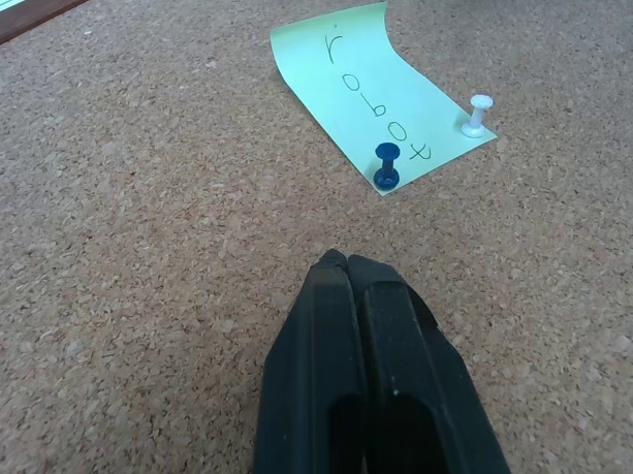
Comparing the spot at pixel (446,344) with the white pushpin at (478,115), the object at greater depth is the white pushpin at (478,115).
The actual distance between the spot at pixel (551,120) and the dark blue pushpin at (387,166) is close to 2.9 inches.
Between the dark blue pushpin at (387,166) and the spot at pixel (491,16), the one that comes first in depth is the dark blue pushpin at (387,166).
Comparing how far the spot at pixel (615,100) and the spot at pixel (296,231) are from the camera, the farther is the spot at pixel (615,100).
